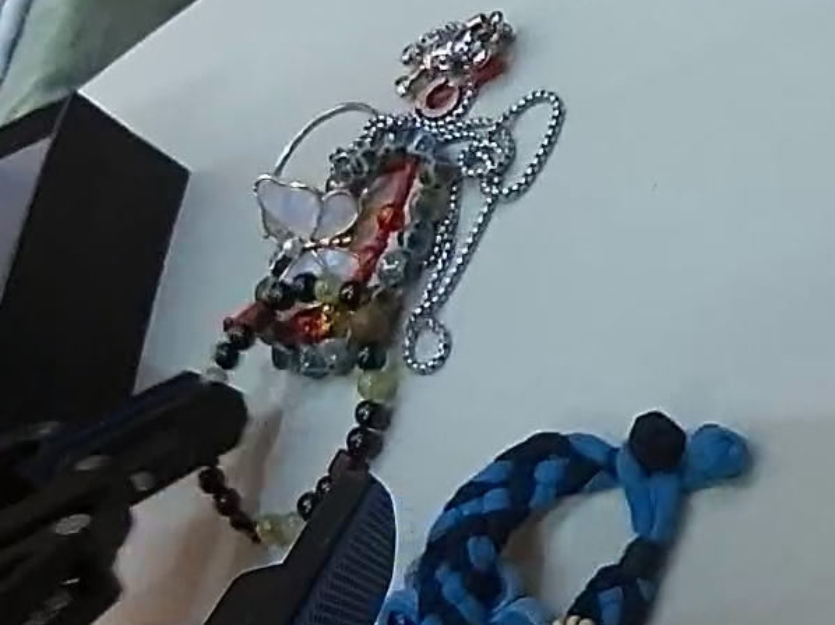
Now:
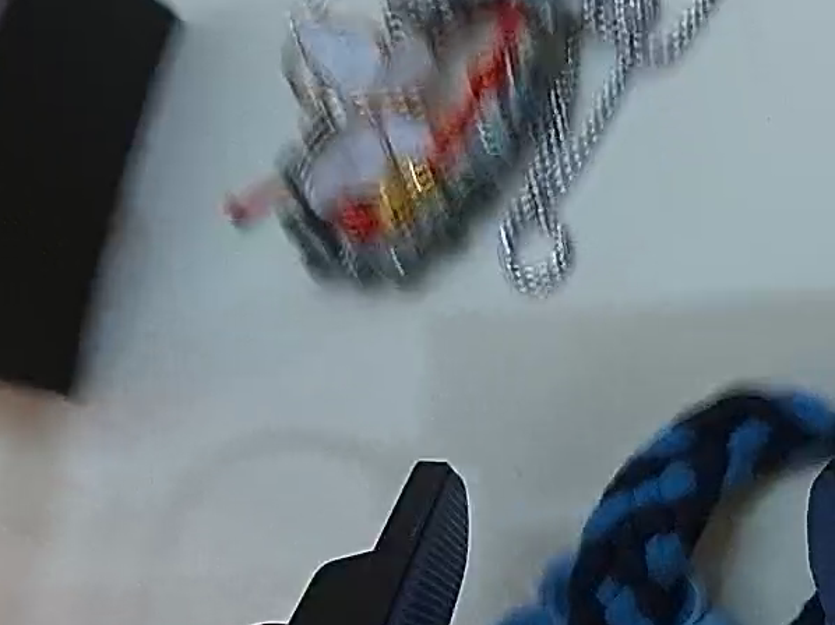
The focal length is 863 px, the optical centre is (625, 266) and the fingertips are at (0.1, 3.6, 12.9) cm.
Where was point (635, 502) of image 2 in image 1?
[462, 514]
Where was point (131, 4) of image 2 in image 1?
[145, 162]
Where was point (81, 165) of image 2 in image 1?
[111, 293]
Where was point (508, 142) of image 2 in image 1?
[406, 265]
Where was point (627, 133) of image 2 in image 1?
[489, 249]
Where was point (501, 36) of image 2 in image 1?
[402, 188]
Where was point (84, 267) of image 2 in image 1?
[117, 372]
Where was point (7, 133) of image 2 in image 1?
[49, 270]
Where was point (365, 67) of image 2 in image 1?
[309, 216]
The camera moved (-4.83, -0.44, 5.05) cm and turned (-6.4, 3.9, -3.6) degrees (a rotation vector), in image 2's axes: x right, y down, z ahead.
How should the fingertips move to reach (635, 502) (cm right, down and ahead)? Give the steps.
Same point in image 1: (462, 514)
Lens distortion: small
Corrected for the turn = (462, 514) rotated by (6.4, -3.9, 3.6) degrees = (393, 403)
Disparity in x = 393 - 635 = -242 px
Pixels from centre = 393 - 625 = -232 px
Depth = (focal length * move right - pixels from centre * move ahead) / disparity = (863 * (-4.83) - (-232) * 5.05) / (-242) = (-4168.29 - (-1171.6)) / (-242) = -2996.69 / (-242) = 12.4 cm
Right of the camera = (x - centre x) * depth / focal length = (635 - 625) * 12.4 / 863 = 0.1 cm
Down from the camera = (y - centre y) * depth / focal length = (502 - 266) * 12.4 / 863 = 3.4 cm
Offset = (right, down, depth) - fingertips = (0.1, 3.4, 12.4) - (0.1, 3.6, 12.9) = (0.0, -0.2, -0.5) cm
Between the fingers? yes
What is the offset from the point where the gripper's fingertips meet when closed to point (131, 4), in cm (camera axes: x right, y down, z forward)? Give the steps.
Same point in image 1: (145, 162)
Lens distortion: significant, but it mostly cancels in the depth
Corrected for the turn = (145, 162) rotated by (6.4, -3.9, 3.6) degrees = (64, 22)
Disparity in x = 64 - 131 = -67 px
Pixels from centre = 64 - 625 = -561 px
Depth = (focal length * move right - pixels from centre * move ahead) / disparity = (863 * (-4.83) - (-561) * 5.05) / (-67) = (-4168.29 - (-2833.05)) / (-67) = -1335.24 / (-67) = 19.9 cm
Right of the camera: about -13.4 cm
Down from the camera: about -7.2 cm
Offset = (right, down, depth) - fingertips = (-13.4, -7.2, 19.9) - (0.1, 3.6, 12.9) = (-13.5, -10.8, 7.0) cm
Between the fingers? no
